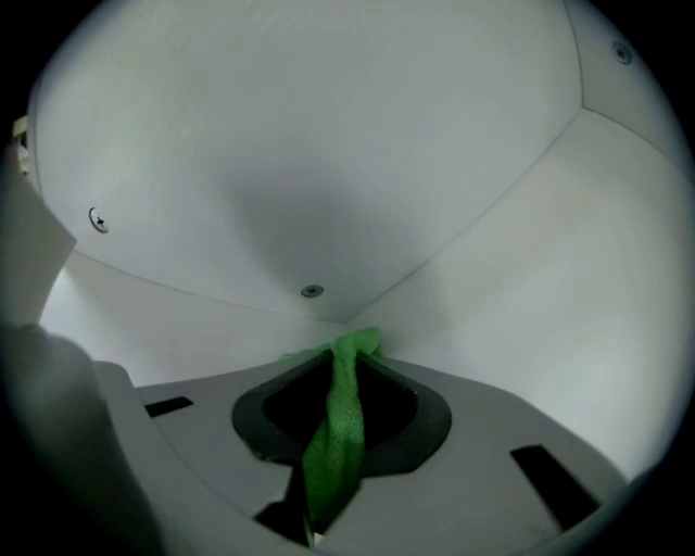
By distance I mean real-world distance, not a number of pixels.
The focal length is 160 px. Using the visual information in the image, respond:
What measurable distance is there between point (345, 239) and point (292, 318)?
0.260ft

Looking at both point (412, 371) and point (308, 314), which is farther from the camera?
point (308, 314)

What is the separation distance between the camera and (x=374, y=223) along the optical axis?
80 mm

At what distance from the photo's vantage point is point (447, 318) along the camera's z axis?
0.307 feet

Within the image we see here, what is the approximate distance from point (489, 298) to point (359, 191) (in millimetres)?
93

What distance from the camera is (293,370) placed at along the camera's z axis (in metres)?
0.07

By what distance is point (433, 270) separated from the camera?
0.11 m

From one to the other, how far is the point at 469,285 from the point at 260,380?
0.412 feet

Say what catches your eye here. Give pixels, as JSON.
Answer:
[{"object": "shelf", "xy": [531, 316]}, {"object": "green cloth", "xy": [337, 434]}]

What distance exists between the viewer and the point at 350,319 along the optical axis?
0.15m

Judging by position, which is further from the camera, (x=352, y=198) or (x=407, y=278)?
(x=407, y=278)

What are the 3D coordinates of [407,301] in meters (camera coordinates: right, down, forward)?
(0.044, 0.020, 0.117)

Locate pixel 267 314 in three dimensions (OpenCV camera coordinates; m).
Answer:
(-0.059, 0.029, 0.112)

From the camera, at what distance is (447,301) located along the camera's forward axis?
3.81 inches

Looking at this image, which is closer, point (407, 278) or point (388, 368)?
point (388, 368)

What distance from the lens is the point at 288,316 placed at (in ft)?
0.40

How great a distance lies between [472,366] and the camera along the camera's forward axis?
0.07 meters

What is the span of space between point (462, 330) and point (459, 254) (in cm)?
5.0
